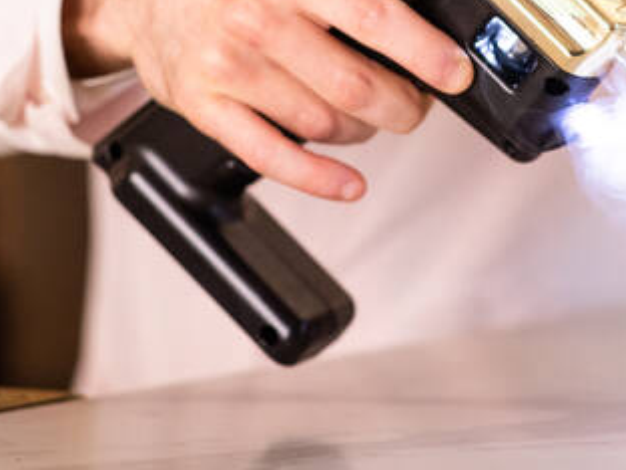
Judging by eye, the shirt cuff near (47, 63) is 1024 mm from the camera.
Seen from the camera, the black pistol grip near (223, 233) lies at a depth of 968 mm.
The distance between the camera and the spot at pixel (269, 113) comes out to 932 mm.
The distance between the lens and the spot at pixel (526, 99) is 857 mm.
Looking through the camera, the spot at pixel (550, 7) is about 836 mm away.
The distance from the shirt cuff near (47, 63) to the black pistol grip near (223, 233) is 105 mm.
